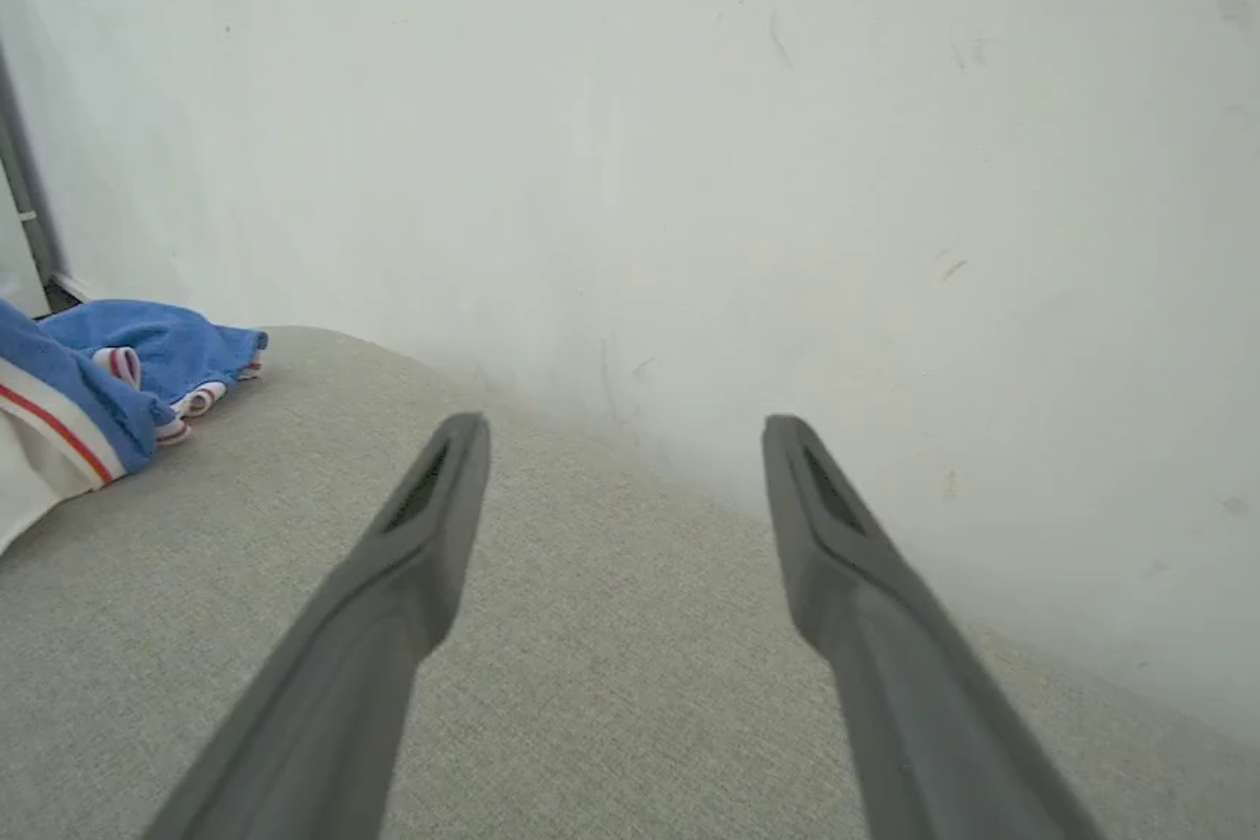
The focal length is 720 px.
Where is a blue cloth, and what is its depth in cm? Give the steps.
Location: (193, 354)
Edges: (50, 317), (240, 375)
Span in pixels = √((240 - 50)² + (375 - 317)²) = 199 px
Actual span ≈ 12.1 cm
Depth = focal length × actual span / span in pixels = 720 × 12.1 / 199 = 43.8 cm
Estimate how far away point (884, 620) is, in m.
0.072
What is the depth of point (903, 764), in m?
0.061
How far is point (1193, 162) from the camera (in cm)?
29.0
